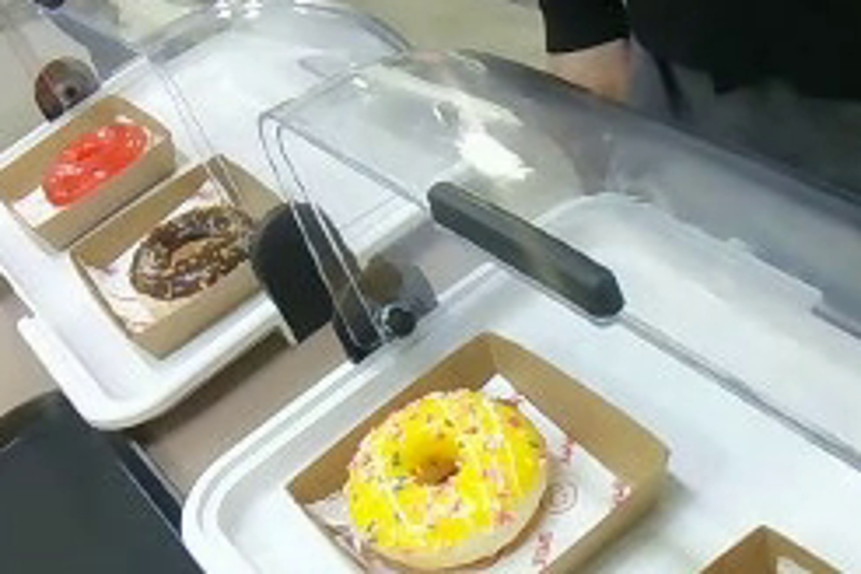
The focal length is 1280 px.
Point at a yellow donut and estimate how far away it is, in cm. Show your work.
Position in the image: (453, 477)
Edges: (377, 552), (518, 411)
Apparent span = √((518 - 377)² + (552 - 411)²) = 199 px
Actual span ≈ 8.6 cm
Distance from the camera = focal length · actual span / apparent span = 1280 · 8.6 / 199 = 55.3 cm
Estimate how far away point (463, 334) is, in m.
0.636
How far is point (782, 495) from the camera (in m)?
0.520
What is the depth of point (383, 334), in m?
0.639
